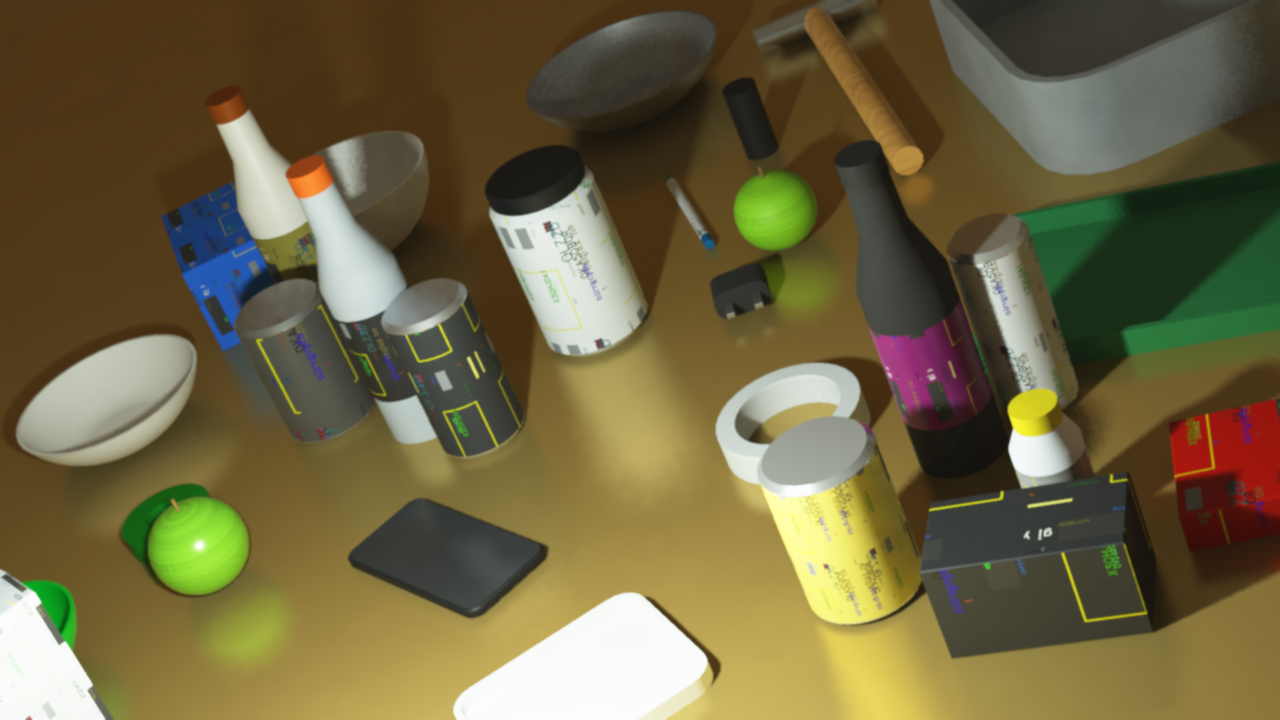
Checking: how far is the plug at (740, 291) from my camera right now?

6.0 feet

Need depth of the jar at (565, 250) from the camera.

6.0 feet

What's the depth to the surface at (692, 610)?

5.2 feet

Find the depth of the box at (1040, 566).

4.6 feet

Guess how far the can at (453, 368) is from the lens.

5.8 feet

Determine whether the surface at (270, 306) is positioned at a distance of less than 4.7 feet from the camera. Return a boolean.

False

Depth reading at the surface at (370, 338)?

5.9 feet

depth of the surface at (378, 283)

5.9 feet

